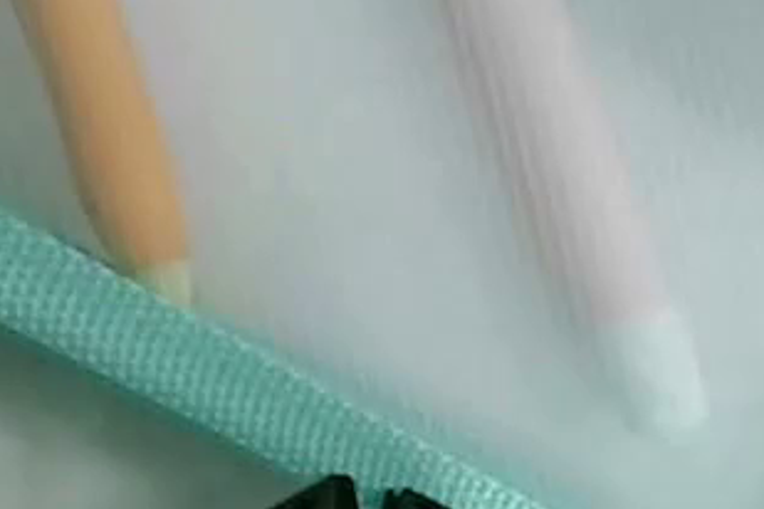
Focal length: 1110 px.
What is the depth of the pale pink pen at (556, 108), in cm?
16.6
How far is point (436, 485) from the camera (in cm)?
13.8
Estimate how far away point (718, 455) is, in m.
0.16
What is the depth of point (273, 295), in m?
0.16
